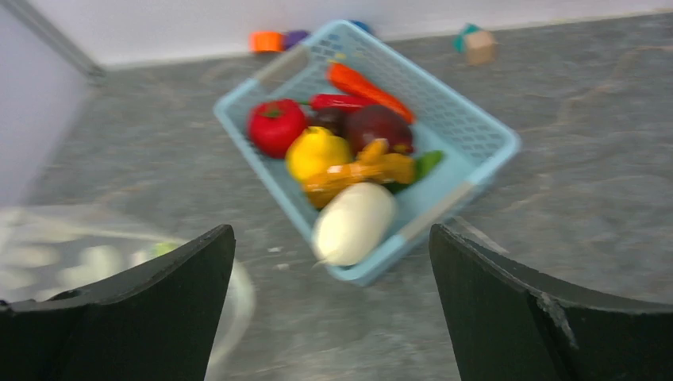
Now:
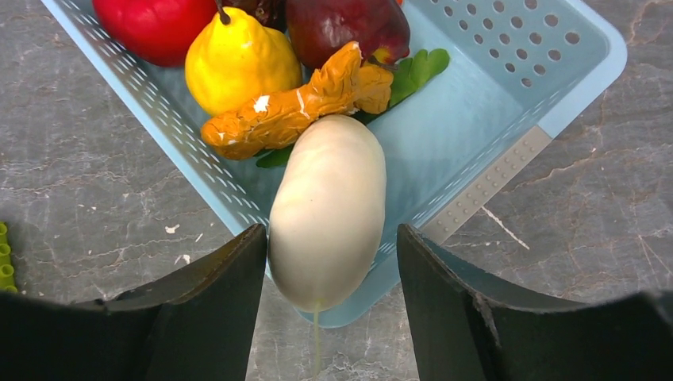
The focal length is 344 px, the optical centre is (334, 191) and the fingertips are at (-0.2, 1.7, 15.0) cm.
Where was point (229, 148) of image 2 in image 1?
[312, 193]
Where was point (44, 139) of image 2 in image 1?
[206, 202]
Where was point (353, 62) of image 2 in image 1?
[380, 146]
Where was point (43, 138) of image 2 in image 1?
[206, 202]
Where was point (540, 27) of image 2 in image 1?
[482, 131]
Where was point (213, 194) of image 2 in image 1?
[301, 218]
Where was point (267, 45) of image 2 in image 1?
[333, 143]
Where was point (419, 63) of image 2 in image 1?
[429, 157]
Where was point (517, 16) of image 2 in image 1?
[470, 126]
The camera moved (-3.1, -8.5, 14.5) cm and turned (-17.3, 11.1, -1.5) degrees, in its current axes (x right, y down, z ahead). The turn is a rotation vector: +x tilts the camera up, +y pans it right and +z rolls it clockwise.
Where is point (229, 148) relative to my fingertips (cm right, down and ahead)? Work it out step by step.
Match in image 1: (312, 193)
Lens distortion: small
Without the rotation = (312, 193) rotated by (17.3, -11.1, 1.5) degrees = (242, 82)
Disparity in y = 82 - 148 = -66 px
Pixels from centre = 82 - 191 = -109 px
Depth = (focal length * move down - pixels from centre * move ahead) / disparity = (344 * (-8.5) - (-109) * 14.5) / (-66) = (-2924 - (-1580.5)) / (-66) = -1343.5 / (-66) = 20.4 cm
Right of the camera = (x - centre x) * depth / focal length = (229 - 334) * 20.4 / 344 = -6.2 cm
Down from the camera = (y - centre y) * depth / focal length = (148 - 191) * 20.4 / 344 = -2.5 cm
Offset = (right, down, depth) - fingertips = (-6.2, -2.5, 20.4) - (-0.2, 1.7, 15.0) = (-6.0, -4.2, 5.4) cm
Is that point where the fingertips would close? no
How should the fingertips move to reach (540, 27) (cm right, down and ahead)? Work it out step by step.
Match in image 1: (482, 131)
Lens distortion: small
Without the rotation = (482, 131) rotated by (17.3, -11.1, 1.5) degrees = (421, 26)
Disparity in x = 421 - 540 = -119 px
Pixels from centre = 421 - 334 = 87 px
Depth = (focal length * move right - pixels from centre * move ahead) / disparity = (344 * (-3.1) - 87 * 14.5) / (-119) = (-1066.4 - 1261.5) / (-119) = -2327.9 / (-119) = 19.6 cm
Right of the camera: about 11.9 cm
Down from the camera: about -9.5 cm
Offset = (right, down, depth) - fingertips = (11.9, -9.5, 19.6) - (-0.2, 1.7, 15.0) = (12.1, -11.2, 4.6) cm
Is that point where the fingertips would close? no
